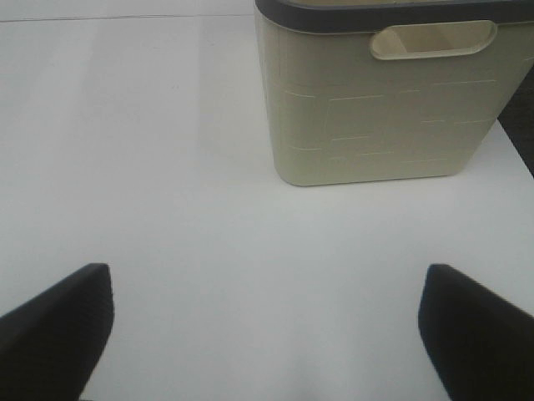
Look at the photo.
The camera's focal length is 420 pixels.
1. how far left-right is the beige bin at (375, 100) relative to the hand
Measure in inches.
right by 3.8
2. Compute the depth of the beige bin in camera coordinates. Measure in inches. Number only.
13.9
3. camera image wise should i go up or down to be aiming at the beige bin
up
